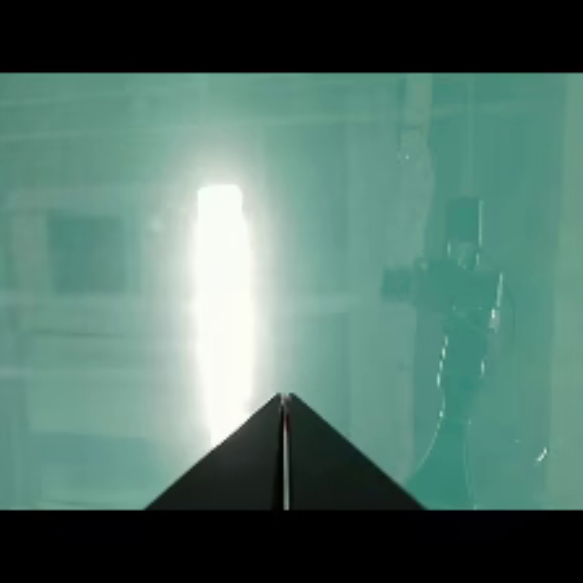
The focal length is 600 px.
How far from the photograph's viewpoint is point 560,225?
0.36 m

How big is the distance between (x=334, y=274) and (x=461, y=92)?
134 millimetres

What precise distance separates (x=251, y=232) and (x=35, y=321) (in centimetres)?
17.7

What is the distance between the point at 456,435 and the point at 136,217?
0.862 ft

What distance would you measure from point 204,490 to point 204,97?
1.108 ft

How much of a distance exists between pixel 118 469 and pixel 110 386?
0.212 ft

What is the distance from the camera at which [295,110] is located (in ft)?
1.26

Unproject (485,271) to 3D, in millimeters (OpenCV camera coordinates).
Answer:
(147, -33, 378)

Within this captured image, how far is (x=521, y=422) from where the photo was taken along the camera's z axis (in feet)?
1.26

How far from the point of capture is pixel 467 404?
0.39m

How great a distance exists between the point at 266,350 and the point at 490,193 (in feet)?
0.57

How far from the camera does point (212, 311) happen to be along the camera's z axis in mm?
414

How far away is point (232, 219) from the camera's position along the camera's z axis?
1.315ft

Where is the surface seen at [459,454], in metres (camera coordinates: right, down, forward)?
(0.137, 0.087, 0.397)

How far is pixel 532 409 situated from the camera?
0.38 m

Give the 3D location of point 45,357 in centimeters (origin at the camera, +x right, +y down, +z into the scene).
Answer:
(-15.5, 2.5, 44.7)

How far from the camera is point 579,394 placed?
0.38 metres

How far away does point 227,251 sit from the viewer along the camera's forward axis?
405 mm
